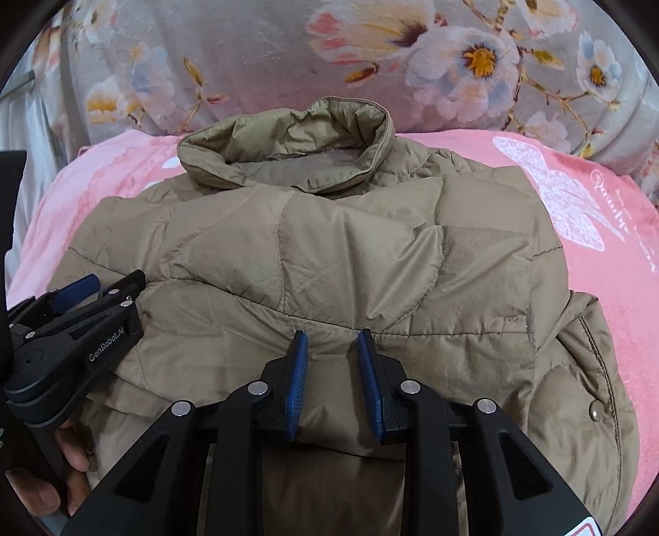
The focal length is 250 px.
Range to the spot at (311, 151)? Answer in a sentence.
The estimated depth of the spot at (311, 151) from the camera is 27.2 centimeters.

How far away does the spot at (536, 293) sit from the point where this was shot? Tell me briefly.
The spot at (536, 293) is at a depth of 10.6 centimeters.

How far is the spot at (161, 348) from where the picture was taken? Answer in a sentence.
The distance between the lens and the spot at (161, 348) is 10.0 centimeters.

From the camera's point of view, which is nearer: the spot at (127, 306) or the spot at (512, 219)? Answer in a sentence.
The nearer to the camera, of the spot at (127, 306) and the spot at (512, 219), is the spot at (127, 306).

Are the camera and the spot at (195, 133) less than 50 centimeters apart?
yes

